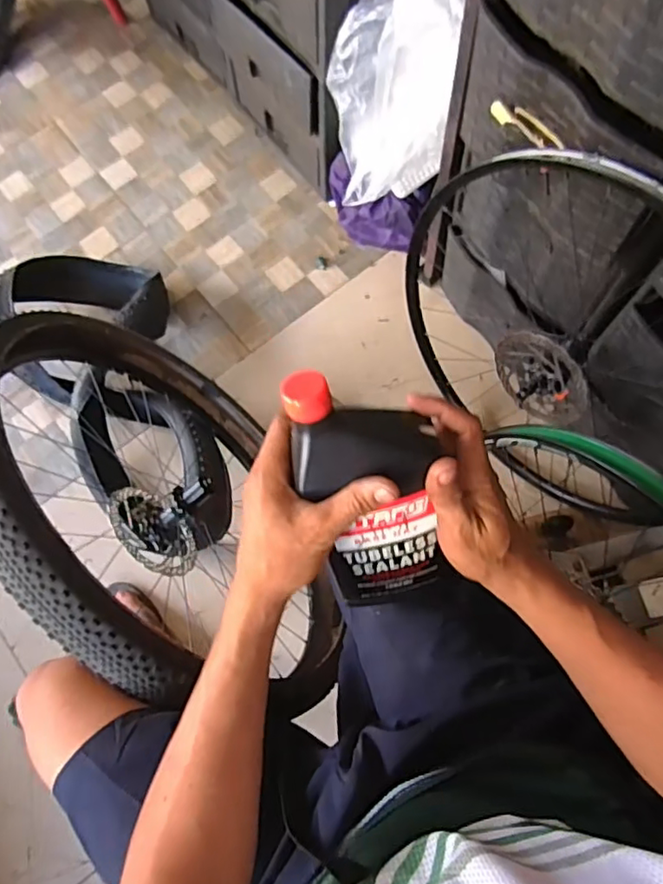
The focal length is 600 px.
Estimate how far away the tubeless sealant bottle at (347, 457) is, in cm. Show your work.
Endpoints: (319, 372), (352, 606)
Actual size ~ 18.4 cm
Size in the image = sqrt((352 - 319)**2 + (606 - 372)**2) = 236 px
Distance = focal length * actual size / size in the image = 600 * 18.4 / 236 = 46.8 cm
